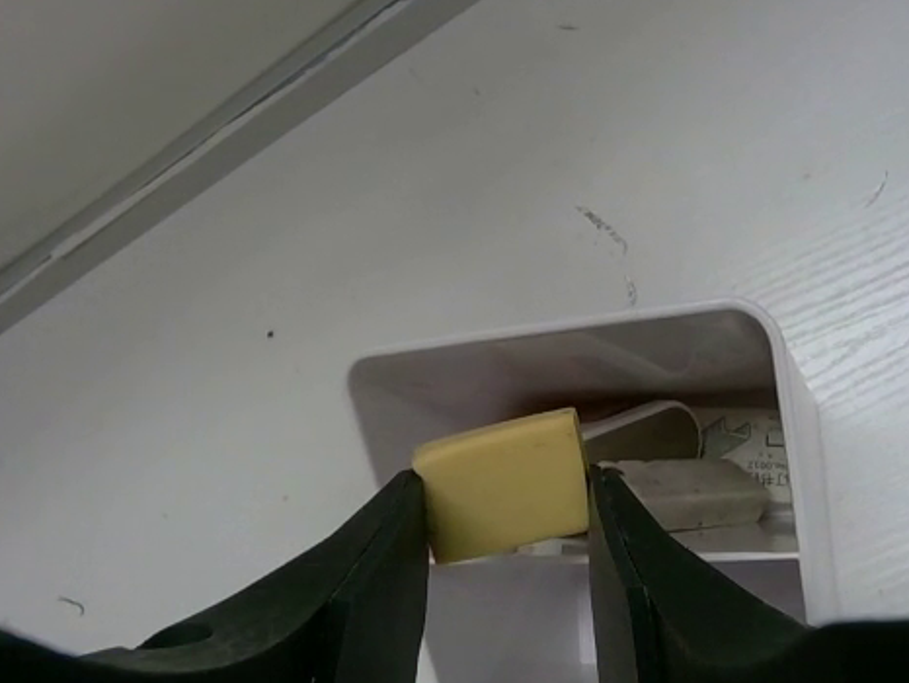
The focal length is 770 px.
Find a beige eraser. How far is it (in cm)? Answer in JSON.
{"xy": [506, 482], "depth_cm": 14.4}
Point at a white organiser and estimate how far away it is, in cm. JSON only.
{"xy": [510, 639], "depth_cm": 22.8}
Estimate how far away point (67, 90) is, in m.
0.364
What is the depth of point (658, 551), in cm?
10.1
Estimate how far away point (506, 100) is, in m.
0.320
